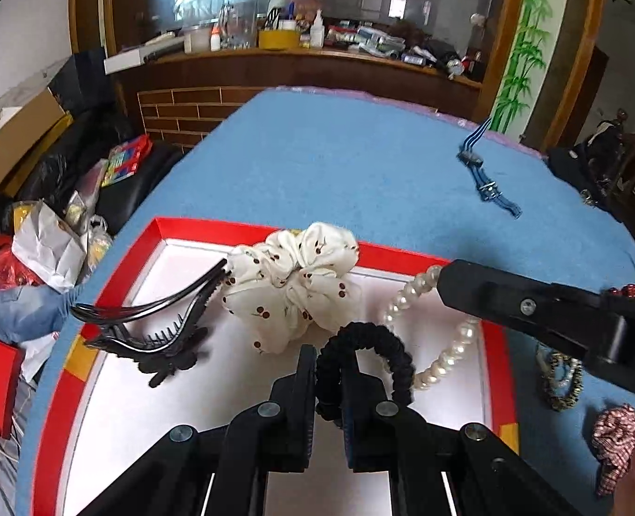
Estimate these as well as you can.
> In this image, is the spot at pixel <250, 430> over 3.4 cm away from the camera? Yes or no?
yes
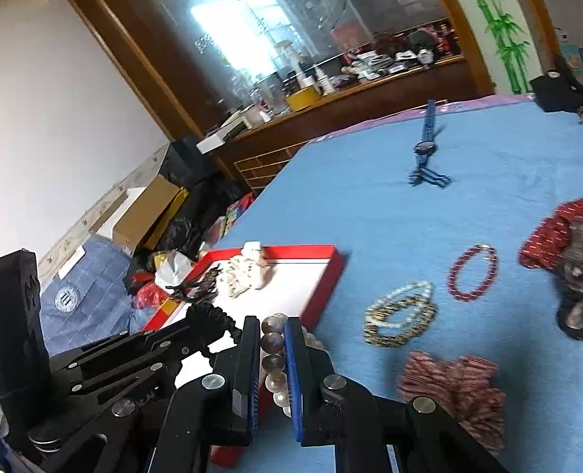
> In this image, is the spot at pixel <193, 182> over 100 cm away from the camera? Yes or no?
yes
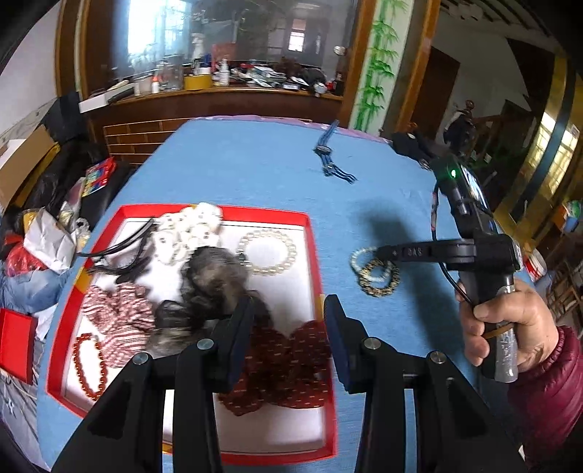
> In this image, is the spot at pixel <247, 86> over 40 cm away from the camera? Yes or no?
yes
